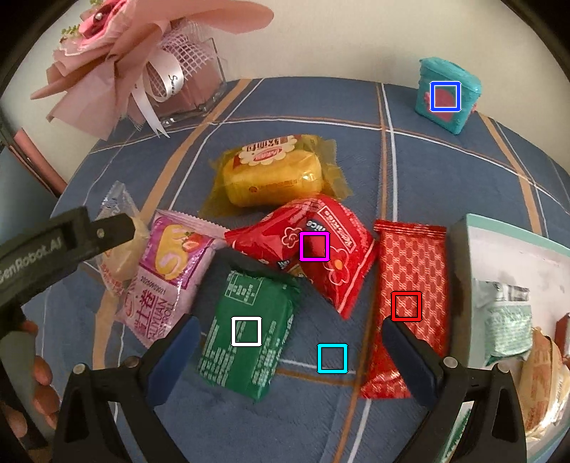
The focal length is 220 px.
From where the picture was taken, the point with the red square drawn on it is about 120 mm away.
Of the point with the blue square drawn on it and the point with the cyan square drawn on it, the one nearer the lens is the point with the cyan square drawn on it.
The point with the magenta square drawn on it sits 106 mm from the camera.
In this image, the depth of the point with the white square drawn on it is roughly 112 mm.
